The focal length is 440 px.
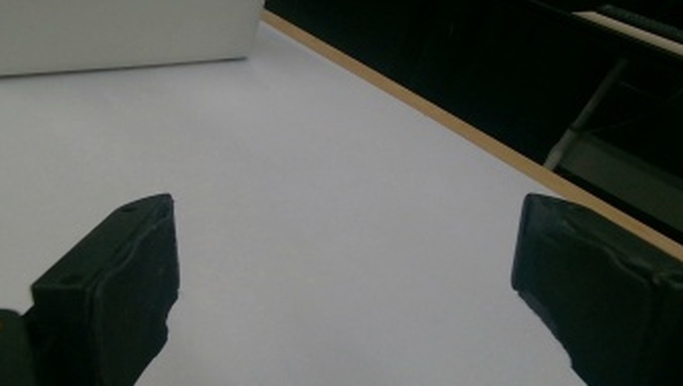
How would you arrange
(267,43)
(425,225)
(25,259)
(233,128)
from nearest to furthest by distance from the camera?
(25,259) → (425,225) → (233,128) → (267,43)

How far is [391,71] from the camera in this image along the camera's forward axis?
64.22 inches

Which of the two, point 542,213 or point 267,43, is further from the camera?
point 267,43

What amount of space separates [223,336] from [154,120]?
7.64 inches

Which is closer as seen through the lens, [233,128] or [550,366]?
[550,366]

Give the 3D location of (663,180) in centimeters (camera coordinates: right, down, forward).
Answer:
(106.9, -4.1, 154.4)

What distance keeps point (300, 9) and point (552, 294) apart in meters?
1.647

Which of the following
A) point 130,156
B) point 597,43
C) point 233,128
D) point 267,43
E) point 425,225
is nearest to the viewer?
point 130,156

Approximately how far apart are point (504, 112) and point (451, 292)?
69.72 inches

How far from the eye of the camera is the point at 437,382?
0.217m

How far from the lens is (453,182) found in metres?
0.387

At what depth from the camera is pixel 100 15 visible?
32.4cm

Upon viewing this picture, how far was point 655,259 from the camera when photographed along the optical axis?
0.071 metres

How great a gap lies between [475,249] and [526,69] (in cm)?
169.6

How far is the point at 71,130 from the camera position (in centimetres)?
28.1

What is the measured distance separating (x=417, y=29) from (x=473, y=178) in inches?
49.67

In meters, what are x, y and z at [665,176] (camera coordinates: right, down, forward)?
(1.091, -0.055, 1.566)

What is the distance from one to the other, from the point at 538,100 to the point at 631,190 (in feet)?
1.557

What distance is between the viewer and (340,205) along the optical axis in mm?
309

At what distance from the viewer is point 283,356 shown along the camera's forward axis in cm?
20.1

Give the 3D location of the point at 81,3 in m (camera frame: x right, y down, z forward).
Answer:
(-0.193, -0.141, 0.309)

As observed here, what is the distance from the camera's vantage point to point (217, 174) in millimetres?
293

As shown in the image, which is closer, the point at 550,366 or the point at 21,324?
the point at 21,324
